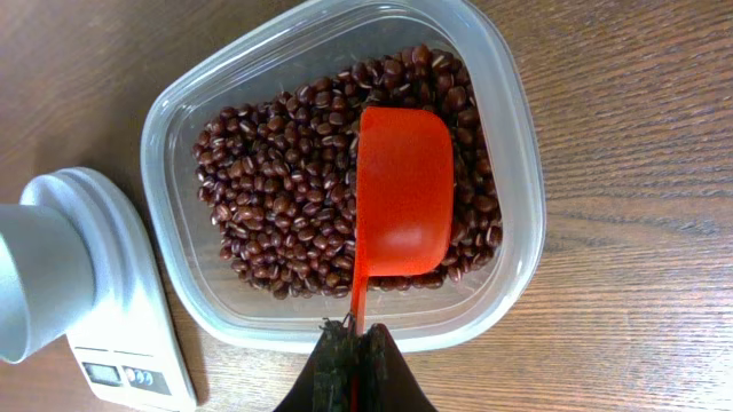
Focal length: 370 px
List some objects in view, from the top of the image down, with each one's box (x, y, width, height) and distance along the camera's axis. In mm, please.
clear plastic container: [141, 0, 404, 352]; 125 mm
white kitchen scale: [21, 168, 175, 243]; 315 mm
white cup: [0, 205, 95, 158]; 249 mm

